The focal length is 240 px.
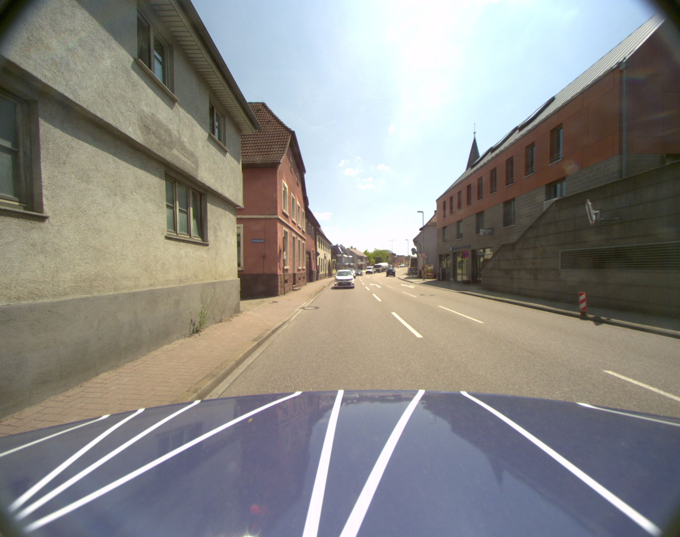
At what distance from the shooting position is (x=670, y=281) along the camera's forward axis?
6.55 m

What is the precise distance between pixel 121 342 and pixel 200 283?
2.15 metres

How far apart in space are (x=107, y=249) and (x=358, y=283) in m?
23.0

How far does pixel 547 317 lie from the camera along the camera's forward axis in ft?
26.0

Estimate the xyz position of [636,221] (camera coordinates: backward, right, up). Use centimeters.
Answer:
(-732, 905, 152)

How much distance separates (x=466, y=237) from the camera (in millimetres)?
21591

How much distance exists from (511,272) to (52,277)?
630 inches

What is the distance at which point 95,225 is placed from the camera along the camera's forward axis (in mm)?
3135

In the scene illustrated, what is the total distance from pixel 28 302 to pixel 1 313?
20 centimetres

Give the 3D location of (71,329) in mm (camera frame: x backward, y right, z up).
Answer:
(-2784, -3145, -675)

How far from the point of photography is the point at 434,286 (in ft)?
68.6

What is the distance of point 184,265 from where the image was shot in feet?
16.0

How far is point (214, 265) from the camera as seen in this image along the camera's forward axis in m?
6.13

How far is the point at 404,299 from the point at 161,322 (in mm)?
10049

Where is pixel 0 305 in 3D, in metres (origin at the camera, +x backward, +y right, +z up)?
(-2.22, -3.17, -0.32)

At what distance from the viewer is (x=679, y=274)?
23.8ft

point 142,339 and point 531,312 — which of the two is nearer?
point 142,339

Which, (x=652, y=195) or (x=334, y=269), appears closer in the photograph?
(x=652, y=195)

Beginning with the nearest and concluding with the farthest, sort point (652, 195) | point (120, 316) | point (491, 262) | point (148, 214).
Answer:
1. point (120, 316)
2. point (148, 214)
3. point (652, 195)
4. point (491, 262)

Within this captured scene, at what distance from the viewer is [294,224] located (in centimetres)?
1611

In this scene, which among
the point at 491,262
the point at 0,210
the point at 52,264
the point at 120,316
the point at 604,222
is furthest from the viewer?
the point at 491,262

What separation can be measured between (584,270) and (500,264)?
15.6 feet

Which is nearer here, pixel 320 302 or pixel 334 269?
pixel 320 302
